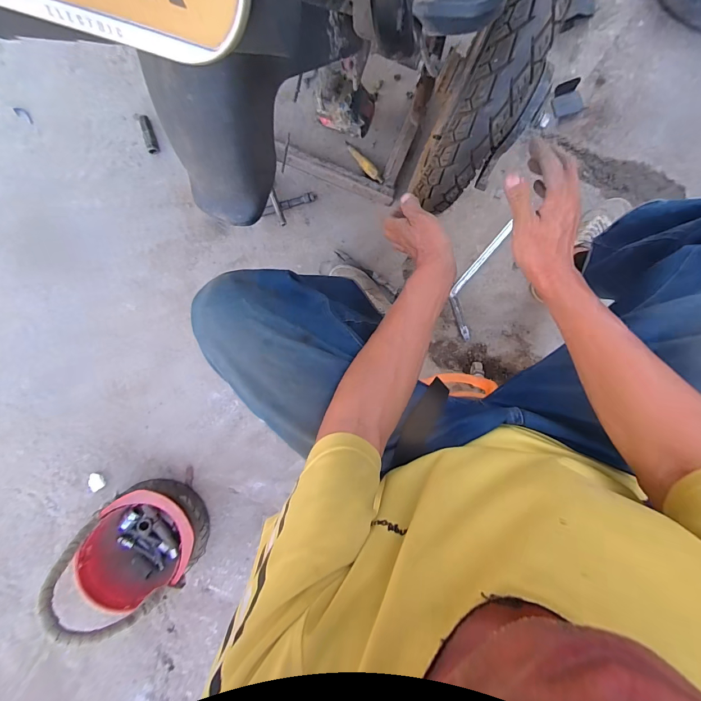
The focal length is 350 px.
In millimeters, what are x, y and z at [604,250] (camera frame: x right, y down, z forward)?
(454, -179, 630)

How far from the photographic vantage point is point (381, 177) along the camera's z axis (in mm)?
783

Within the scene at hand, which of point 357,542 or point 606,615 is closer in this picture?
point 606,615

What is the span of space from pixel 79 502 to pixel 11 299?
0.524 metres

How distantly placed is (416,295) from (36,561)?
1218 millimetres

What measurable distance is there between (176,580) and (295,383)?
0.672 m

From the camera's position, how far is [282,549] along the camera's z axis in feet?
0.969

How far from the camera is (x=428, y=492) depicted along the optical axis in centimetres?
32.6

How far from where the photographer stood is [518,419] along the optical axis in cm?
44.2

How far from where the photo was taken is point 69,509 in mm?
898

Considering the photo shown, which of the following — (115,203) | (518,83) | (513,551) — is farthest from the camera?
(115,203)

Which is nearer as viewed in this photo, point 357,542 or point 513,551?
point 513,551

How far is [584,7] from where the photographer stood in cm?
77.7

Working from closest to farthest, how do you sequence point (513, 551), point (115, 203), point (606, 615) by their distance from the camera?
point (606, 615)
point (513, 551)
point (115, 203)

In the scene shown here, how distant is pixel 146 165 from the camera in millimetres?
818

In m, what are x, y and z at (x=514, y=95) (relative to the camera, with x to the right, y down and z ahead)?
(0.189, -0.293, 0.405)

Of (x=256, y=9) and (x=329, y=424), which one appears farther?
(x=329, y=424)

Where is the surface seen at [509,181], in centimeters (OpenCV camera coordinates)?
(18.4, -19.5, 40.8)

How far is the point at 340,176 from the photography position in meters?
0.803

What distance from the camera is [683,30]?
30.40 inches

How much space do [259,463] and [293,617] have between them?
68.5 cm

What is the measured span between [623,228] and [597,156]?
32.2cm

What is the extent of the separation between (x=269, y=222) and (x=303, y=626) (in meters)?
0.773
